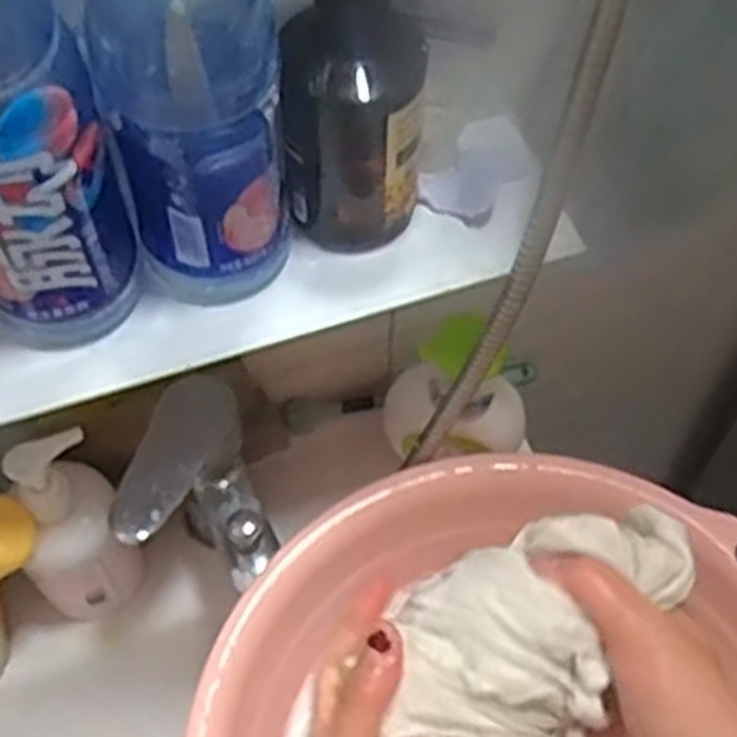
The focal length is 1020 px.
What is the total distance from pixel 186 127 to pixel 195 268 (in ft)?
0.294

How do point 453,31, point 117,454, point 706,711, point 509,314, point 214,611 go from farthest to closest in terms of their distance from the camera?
point 214,611 > point 117,454 > point 509,314 > point 453,31 > point 706,711

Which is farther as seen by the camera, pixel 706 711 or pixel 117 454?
pixel 117 454

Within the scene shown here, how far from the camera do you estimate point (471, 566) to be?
0.415 m

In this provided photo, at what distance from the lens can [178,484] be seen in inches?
21.84

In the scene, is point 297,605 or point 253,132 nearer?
point 253,132

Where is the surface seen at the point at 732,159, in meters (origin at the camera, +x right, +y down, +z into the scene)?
(0.206, -0.118, 0.571)

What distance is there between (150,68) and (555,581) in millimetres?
245

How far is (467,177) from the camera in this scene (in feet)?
1.713

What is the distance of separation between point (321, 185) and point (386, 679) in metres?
0.221

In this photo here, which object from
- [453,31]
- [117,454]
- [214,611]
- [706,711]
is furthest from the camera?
[214,611]

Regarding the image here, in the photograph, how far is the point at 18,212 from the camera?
15.74 inches

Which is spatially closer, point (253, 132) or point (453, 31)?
point (253, 132)

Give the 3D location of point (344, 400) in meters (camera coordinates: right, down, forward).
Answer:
(-0.017, 0.023, 0.734)

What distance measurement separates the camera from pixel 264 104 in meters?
0.409

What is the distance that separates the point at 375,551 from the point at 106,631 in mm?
202

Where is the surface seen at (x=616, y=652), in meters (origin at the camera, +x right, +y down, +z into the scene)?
(0.095, 0.108, 0.388)

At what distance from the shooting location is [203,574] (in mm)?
691

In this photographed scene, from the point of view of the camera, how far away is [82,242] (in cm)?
43.0

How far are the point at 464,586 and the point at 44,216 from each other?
0.221m

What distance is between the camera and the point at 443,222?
1.707 feet

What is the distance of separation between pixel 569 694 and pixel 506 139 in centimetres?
28.6

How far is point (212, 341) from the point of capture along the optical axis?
476 mm
